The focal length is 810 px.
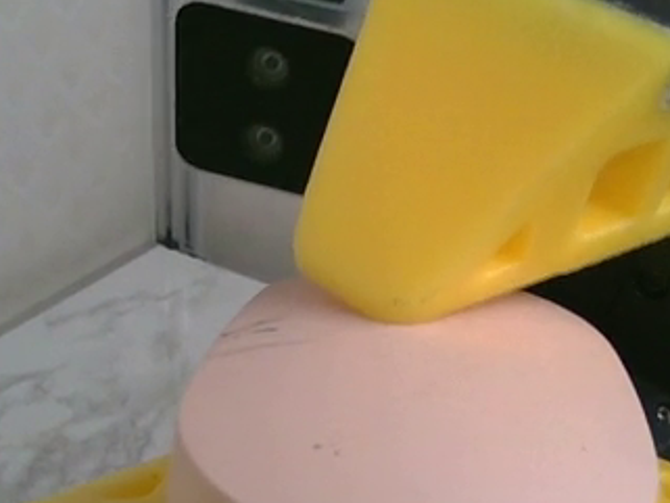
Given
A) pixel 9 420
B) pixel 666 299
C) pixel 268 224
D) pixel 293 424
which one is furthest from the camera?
pixel 268 224

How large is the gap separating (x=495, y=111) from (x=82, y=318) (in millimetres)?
721

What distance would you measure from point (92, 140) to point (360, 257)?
75.9cm

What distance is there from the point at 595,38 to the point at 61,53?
0.720 m

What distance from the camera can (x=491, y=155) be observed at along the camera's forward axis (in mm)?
73

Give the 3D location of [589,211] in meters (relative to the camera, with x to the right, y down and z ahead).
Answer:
(0.026, -0.004, 0.081)

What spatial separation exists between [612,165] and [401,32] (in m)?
0.025

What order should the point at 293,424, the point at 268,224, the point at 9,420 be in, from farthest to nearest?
the point at 268,224 > the point at 9,420 > the point at 293,424

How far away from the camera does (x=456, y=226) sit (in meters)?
0.074

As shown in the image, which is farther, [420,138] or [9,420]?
[9,420]

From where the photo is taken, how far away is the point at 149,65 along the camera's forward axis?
83.3 centimetres

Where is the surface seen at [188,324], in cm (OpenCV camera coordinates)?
(-13.1, 6.6, 75.1)

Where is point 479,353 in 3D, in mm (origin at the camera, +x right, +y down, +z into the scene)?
(14, 10, 77)

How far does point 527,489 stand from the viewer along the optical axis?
63mm

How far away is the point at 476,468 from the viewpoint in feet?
0.212

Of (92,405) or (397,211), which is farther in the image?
(92,405)

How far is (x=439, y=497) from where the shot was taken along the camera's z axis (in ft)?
0.203

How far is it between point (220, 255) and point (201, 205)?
0.060 m

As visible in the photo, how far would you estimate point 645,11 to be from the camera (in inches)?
2.78

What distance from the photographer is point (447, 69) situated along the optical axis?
0.246ft

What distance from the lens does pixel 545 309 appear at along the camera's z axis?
8.6 centimetres

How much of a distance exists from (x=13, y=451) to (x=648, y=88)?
0.603 meters

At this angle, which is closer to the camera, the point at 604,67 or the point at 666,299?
the point at 604,67
